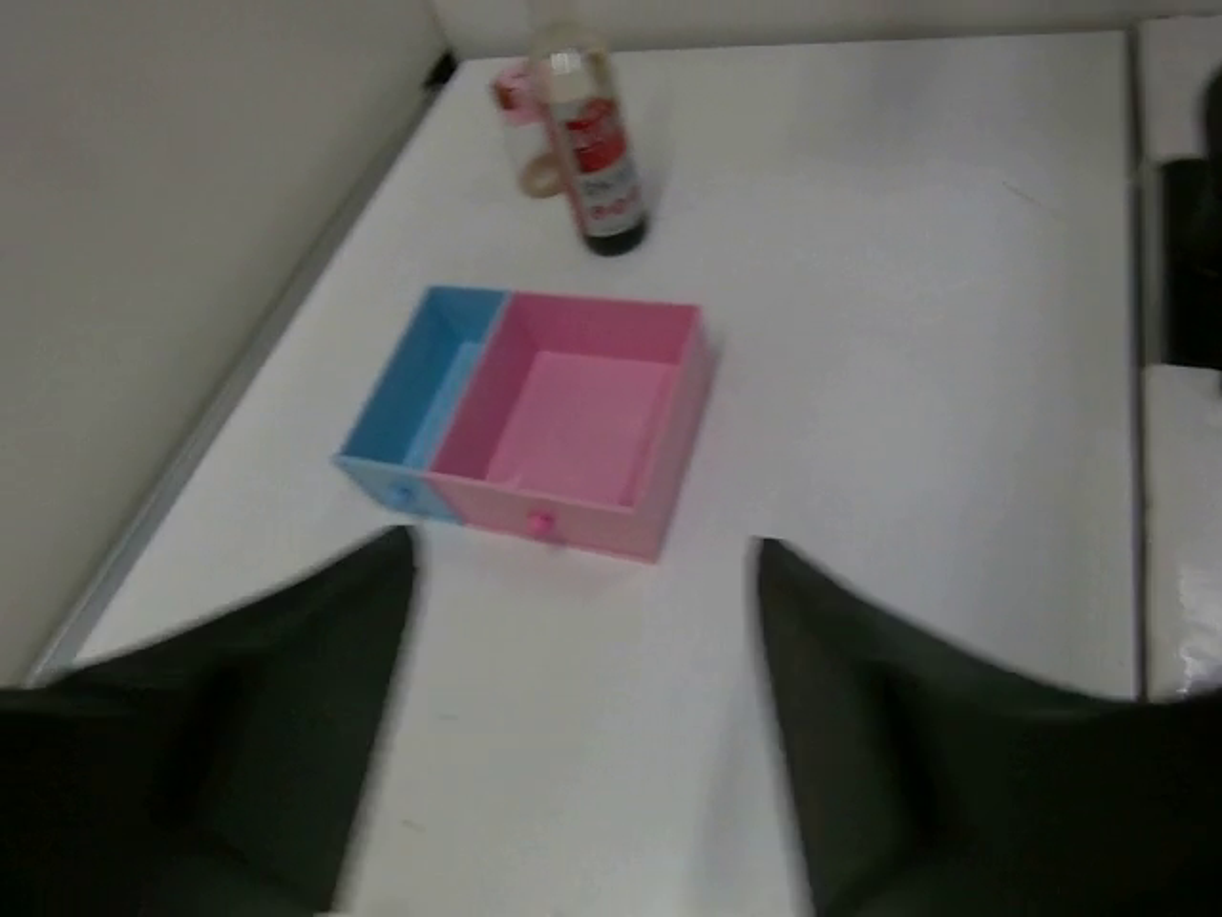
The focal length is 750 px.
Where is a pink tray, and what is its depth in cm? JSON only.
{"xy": [566, 447], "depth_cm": 56.4}
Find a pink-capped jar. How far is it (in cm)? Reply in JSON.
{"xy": [527, 144], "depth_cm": 69.0}
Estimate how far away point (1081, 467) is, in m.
0.47
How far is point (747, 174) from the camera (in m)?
0.68
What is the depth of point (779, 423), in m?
0.54
